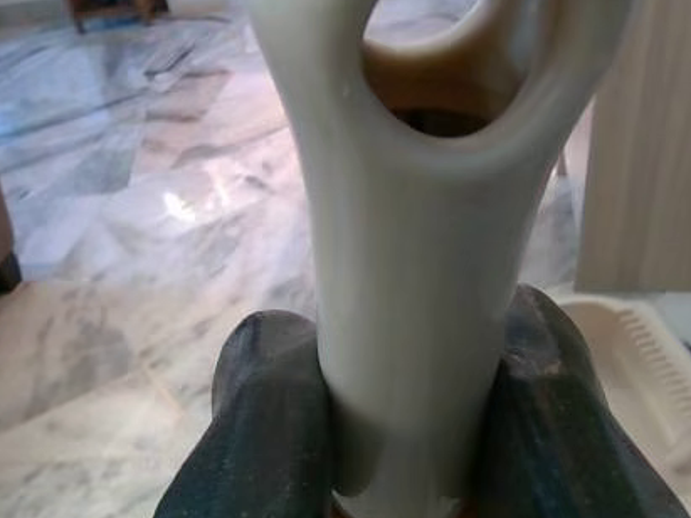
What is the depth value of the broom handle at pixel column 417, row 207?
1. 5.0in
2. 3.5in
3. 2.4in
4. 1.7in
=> 3
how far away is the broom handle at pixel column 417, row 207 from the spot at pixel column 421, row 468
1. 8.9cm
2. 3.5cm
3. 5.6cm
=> 2
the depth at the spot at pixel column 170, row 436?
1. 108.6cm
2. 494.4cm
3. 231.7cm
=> 1
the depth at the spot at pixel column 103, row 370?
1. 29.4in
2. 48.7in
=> 2
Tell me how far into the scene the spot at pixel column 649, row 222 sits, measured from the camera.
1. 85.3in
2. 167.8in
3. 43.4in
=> 3
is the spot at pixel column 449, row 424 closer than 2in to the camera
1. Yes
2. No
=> 2
